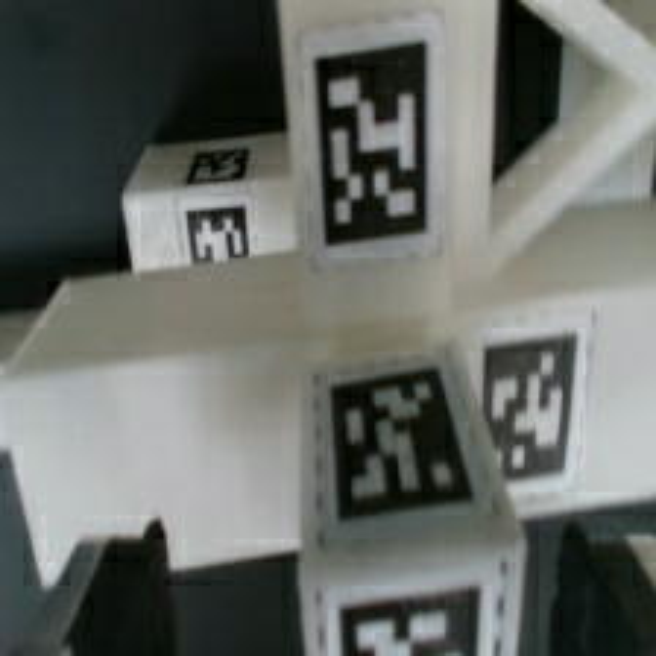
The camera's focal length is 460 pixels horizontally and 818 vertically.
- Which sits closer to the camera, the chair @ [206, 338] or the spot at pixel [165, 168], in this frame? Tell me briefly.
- The chair @ [206, 338], it seems.
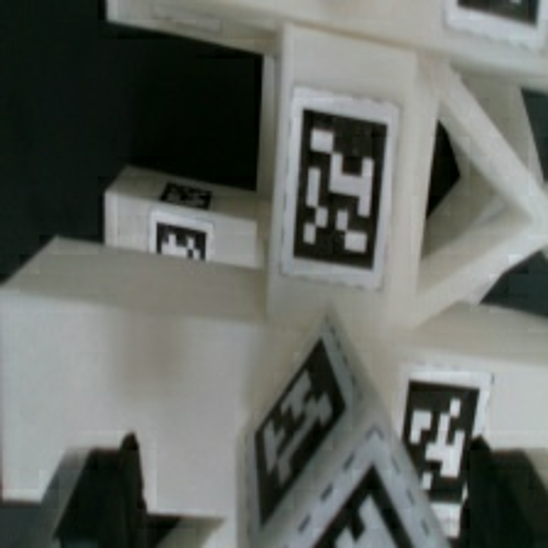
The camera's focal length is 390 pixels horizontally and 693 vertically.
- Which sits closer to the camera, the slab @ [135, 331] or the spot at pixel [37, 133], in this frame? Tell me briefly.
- The slab @ [135, 331], it seems.
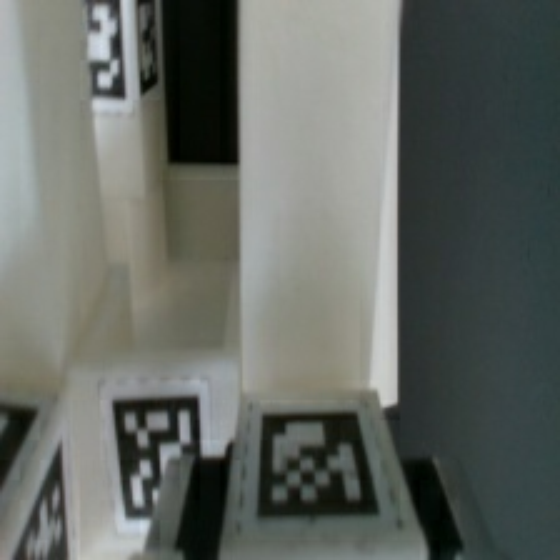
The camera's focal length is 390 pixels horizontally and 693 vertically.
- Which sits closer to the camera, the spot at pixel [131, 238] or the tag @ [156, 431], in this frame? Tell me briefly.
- The tag @ [156, 431], it seems.
